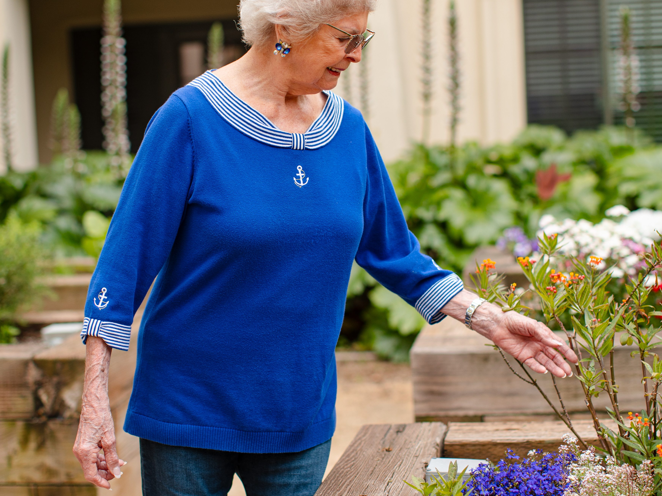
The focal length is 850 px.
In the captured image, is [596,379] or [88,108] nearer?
[596,379]

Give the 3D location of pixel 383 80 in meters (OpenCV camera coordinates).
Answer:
(0.43, -1.38, 6.90)

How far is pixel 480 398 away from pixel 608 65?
570 cm

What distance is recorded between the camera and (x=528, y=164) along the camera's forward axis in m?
5.54

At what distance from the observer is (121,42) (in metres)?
6.13

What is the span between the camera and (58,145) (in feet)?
21.7

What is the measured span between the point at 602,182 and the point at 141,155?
14.5ft

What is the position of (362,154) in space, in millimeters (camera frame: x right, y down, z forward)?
(65, -194, 1749)

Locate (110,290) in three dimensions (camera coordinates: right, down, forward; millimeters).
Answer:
(-392, 75, 1502)

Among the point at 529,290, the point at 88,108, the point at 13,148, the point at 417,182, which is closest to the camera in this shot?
the point at 529,290

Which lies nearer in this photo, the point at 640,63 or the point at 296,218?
the point at 296,218

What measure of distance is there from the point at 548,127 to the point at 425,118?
1.38 metres

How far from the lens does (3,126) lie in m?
6.28

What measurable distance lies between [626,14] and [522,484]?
4998mm

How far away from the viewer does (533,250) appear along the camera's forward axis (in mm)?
3718

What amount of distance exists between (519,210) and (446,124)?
2.34 m

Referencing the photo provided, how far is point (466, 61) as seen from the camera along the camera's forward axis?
7349mm

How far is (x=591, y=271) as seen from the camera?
1658 mm

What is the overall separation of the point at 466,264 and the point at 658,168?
152 centimetres

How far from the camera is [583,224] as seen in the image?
10.2 feet

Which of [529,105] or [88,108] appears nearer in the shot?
[529,105]

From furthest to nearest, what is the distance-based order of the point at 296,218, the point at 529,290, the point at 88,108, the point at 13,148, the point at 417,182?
the point at 88,108 > the point at 13,148 > the point at 417,182 > the point at 529,290 > the point at 296,218

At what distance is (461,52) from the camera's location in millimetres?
7299
